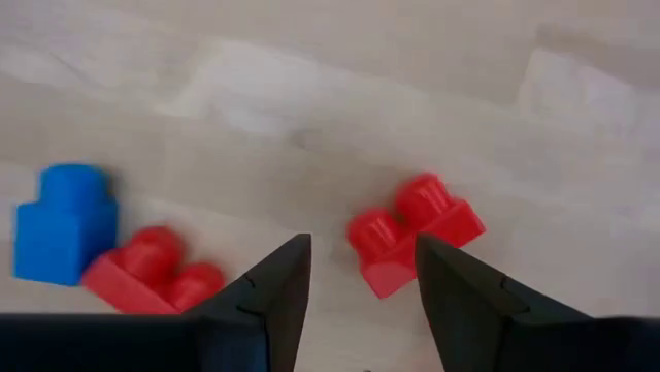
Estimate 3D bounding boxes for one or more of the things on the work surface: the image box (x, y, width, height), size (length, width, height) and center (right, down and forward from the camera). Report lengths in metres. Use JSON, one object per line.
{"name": "blue toy block", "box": [13, 164, 106, 121], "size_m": [0.060, 0.037, 0.033], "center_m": [-0.137, 0.017, 0.181]}

